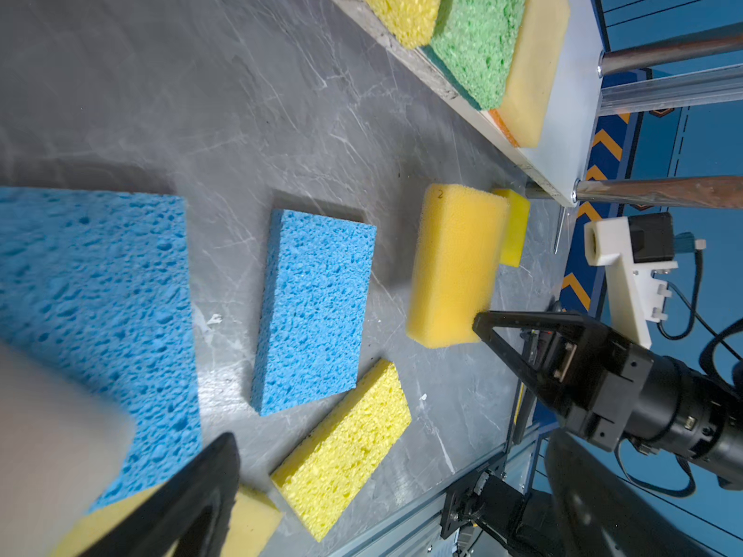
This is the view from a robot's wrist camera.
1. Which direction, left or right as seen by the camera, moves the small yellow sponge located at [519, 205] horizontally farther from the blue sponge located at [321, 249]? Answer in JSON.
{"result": "right"}
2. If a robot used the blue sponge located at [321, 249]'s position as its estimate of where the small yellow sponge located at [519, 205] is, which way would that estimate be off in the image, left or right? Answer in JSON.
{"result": "left"}
